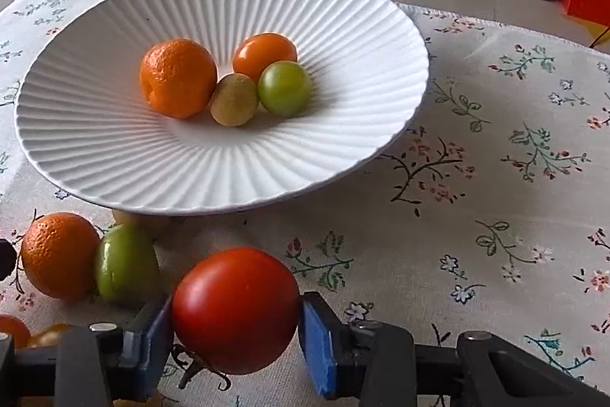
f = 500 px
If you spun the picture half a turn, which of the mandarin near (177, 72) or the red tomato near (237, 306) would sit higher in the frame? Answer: The red tomato.
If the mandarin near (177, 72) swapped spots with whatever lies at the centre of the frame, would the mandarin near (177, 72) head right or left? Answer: Right.
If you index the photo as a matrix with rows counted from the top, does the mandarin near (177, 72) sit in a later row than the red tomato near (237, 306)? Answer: No.
